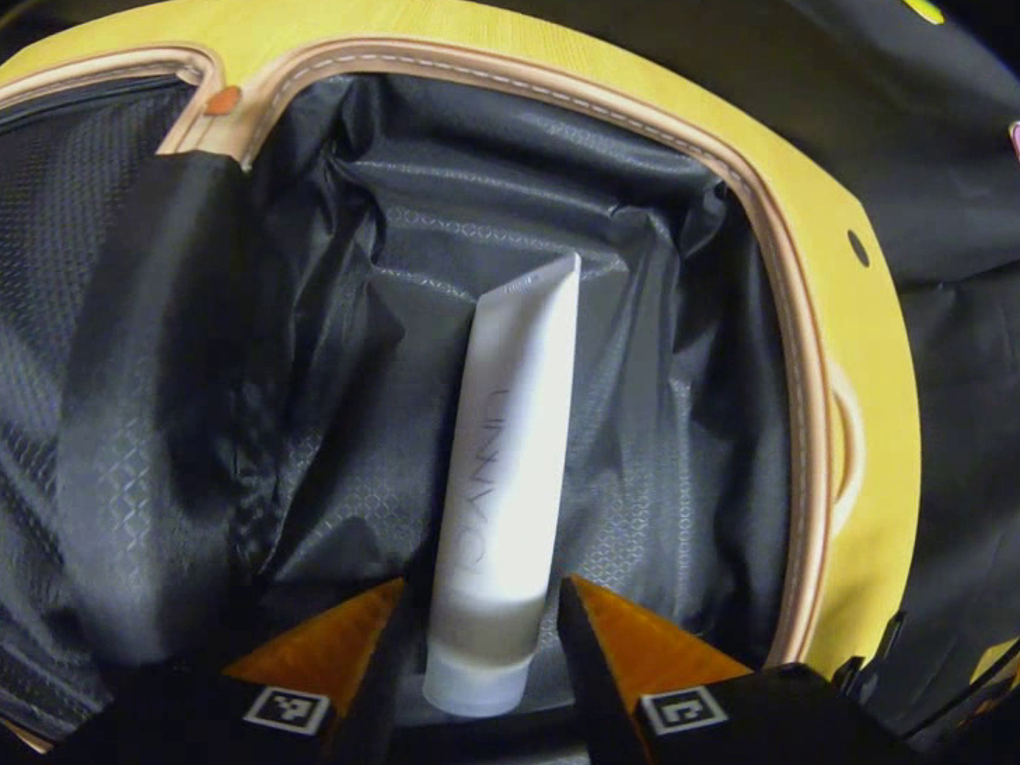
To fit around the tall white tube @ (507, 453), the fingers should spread 0.034 m.
